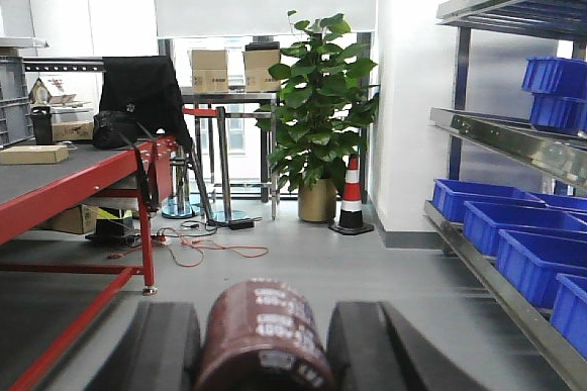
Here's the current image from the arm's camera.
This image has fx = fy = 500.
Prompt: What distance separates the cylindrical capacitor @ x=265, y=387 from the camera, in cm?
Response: About 9.4 cm.

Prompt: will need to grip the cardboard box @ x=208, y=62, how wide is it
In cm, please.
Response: About 22.3 cm.

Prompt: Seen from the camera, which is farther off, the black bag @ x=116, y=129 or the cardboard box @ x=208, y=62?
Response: The cardboard box.

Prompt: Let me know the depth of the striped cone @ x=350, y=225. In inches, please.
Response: About 125.2 in.

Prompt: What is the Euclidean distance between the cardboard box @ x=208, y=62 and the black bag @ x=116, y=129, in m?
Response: About 1.159 m.

